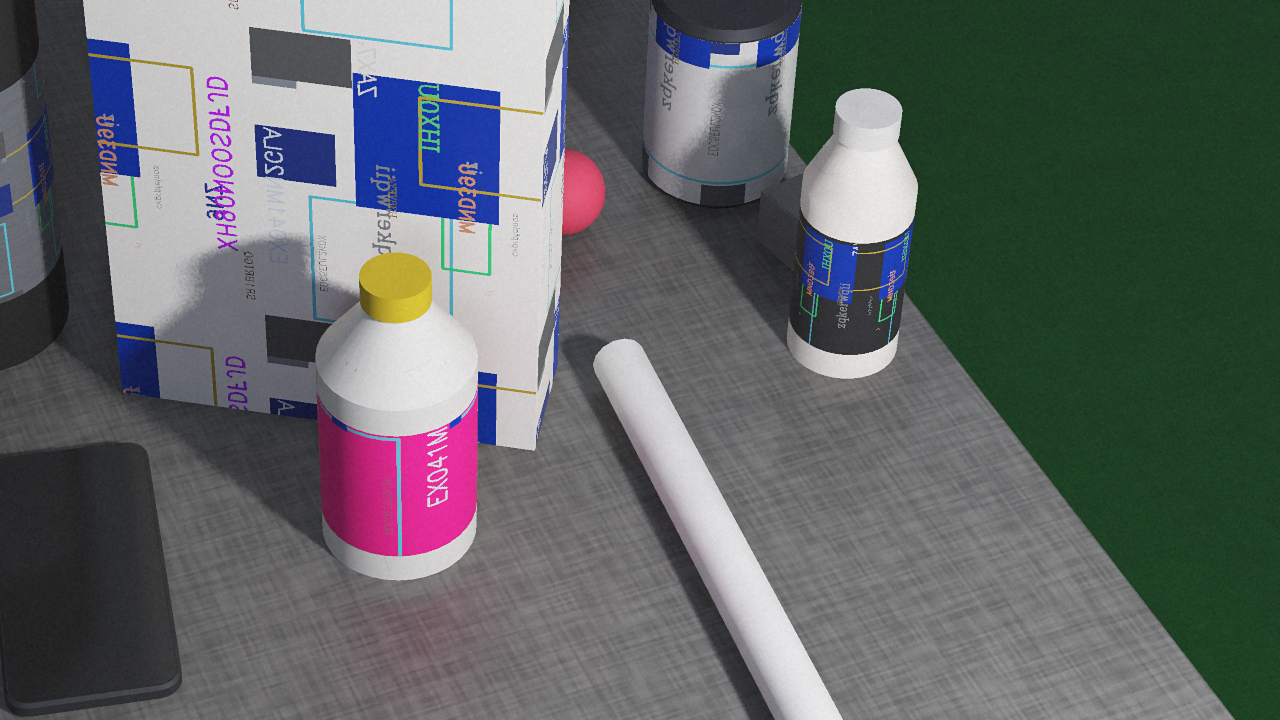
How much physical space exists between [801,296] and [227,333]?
267mm

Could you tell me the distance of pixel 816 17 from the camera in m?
3.263

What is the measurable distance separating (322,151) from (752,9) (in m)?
0.270

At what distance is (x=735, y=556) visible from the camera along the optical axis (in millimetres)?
1292

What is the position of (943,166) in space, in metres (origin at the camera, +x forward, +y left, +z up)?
(3.077, -0.312, 0.199)

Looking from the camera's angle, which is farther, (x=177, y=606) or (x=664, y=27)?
(x=664, y=27)

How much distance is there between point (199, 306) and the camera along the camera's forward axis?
134.4cm

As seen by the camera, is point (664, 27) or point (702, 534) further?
point (664, 27)

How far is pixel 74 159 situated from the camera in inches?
59.67

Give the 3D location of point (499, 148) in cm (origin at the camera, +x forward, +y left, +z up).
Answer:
(125.7, 5.9, 8.9)

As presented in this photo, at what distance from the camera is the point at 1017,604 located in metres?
1.313

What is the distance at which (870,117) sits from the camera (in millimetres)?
1339

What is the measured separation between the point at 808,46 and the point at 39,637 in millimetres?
2057

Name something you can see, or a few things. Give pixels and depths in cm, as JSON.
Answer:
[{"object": "bottle", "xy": [397, 427], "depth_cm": 124.7}]

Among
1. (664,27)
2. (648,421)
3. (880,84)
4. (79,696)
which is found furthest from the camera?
(880,84)

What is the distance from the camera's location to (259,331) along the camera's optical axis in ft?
4.425

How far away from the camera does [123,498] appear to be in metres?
1.327

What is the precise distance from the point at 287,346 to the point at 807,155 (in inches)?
69.79
